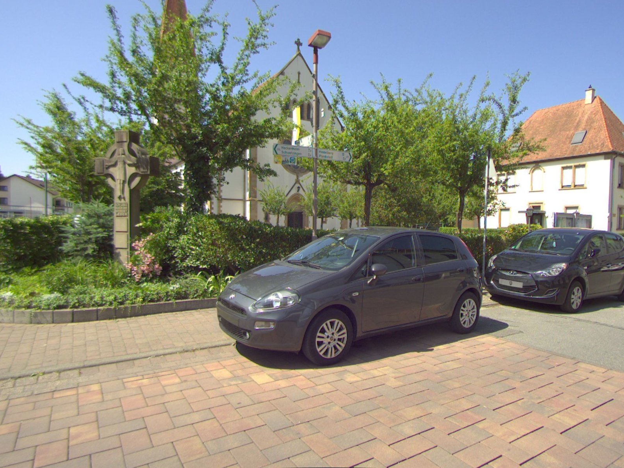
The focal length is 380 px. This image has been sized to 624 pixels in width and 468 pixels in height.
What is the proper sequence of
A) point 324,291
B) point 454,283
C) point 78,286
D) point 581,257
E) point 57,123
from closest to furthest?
1. point 324,291
2. point 454,283
3. point 78,286
4. point 581,257
5. point 57,123

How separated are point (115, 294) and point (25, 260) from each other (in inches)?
149

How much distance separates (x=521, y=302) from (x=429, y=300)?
4.05 meters

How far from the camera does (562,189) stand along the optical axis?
33194 millimetres

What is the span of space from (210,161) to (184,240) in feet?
5.52

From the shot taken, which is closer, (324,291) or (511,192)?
(324,291)

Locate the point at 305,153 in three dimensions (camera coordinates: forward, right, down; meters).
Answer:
(7.34, -0.12, -1.46)

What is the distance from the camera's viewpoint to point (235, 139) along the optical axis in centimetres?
721

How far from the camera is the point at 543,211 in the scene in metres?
34.5

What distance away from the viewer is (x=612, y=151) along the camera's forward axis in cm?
3024

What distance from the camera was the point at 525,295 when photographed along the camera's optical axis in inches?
288

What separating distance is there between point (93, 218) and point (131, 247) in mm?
1081

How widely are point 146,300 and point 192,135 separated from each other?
312 centimetres

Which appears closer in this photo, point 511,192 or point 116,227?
point 116,227

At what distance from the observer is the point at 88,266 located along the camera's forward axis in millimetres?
7614

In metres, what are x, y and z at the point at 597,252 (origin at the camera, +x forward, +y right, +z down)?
(8.05, 6.21, 0.38)

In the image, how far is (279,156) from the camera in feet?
22.7

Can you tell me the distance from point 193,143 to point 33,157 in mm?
8746

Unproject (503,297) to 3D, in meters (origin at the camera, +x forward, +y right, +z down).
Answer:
(8.18, 4.19, 1.34)

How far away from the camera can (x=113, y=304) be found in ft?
19.2

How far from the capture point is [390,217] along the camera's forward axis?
20379mm

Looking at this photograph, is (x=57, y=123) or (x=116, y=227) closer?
(x=116, y=227)

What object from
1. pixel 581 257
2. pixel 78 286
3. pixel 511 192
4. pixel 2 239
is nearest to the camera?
pixel 78 286
